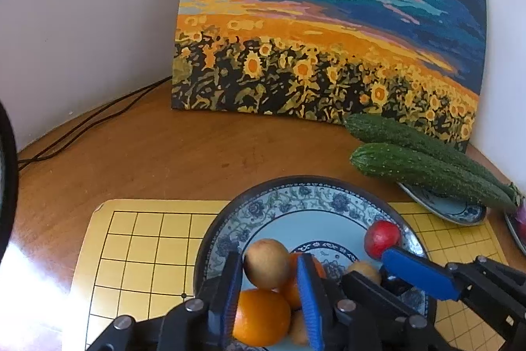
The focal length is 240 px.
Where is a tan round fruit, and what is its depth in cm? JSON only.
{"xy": [265, 263], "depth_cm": 11.5}
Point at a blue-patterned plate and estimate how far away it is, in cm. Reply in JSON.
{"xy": [322, 217], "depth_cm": 18.9}
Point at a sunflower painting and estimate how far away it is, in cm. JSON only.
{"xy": [313, 24], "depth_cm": 23.4}
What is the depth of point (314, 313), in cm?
7.5
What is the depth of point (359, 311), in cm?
7.3
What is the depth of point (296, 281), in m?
0.12
